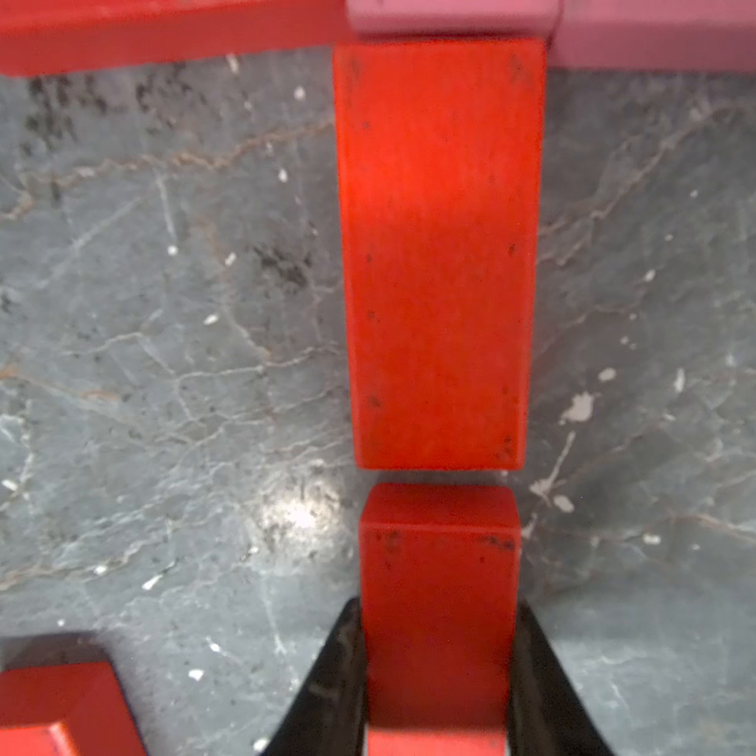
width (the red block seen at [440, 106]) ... 3.0 cm
